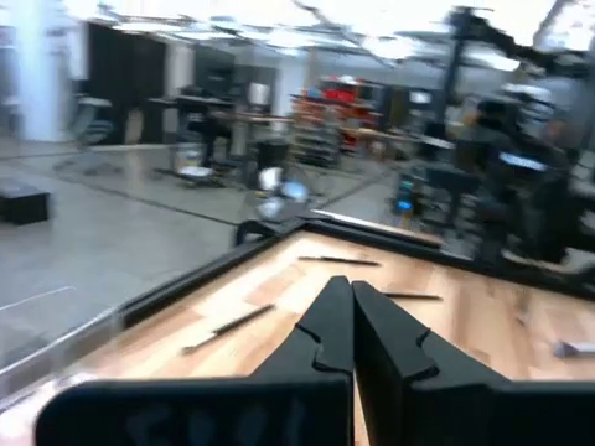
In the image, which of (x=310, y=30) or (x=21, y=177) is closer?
(x=21, y=177)

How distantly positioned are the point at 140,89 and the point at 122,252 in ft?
7.869

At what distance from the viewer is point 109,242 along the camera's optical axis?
2166 mm

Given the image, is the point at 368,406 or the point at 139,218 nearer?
the point at 368,406

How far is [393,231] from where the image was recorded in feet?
2.041

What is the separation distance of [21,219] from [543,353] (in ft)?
8.597

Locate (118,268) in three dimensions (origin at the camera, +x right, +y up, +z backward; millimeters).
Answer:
(-846, -215, -1941)

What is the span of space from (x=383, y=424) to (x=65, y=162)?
366.1 cm

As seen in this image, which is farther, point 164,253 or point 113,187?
point 113,187

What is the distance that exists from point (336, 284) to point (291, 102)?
407.2 centimetres

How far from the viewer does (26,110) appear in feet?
12.288

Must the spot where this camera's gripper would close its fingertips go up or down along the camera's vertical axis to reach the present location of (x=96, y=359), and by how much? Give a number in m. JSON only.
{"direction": "down", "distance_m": 0.085}

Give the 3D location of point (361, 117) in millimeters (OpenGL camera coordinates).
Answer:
(593, 975, -3683)

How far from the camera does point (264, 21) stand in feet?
12.635

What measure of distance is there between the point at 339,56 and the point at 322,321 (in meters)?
4.094

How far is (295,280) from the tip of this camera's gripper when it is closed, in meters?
0.351

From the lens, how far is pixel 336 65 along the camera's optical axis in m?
3.856

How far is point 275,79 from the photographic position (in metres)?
3.992

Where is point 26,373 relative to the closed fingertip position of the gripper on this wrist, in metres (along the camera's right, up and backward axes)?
(-0.205, -0.085, -0.179)

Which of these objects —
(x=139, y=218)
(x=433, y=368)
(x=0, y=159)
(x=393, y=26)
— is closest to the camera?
(x=433, y=368)

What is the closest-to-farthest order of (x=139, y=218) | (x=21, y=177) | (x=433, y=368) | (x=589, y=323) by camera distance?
(x=433, y=368), (x=589, y=323), (x=139, y=218), (x=21, y=177)

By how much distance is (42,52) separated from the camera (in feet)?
11.911

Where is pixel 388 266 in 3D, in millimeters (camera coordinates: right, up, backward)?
(121, -58, -525)

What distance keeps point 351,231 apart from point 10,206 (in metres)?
2.367

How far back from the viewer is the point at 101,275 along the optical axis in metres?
1.872

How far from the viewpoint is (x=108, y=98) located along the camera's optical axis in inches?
151.65

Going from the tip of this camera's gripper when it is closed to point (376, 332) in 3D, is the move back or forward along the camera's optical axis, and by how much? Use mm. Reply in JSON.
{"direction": "back", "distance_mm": 34}
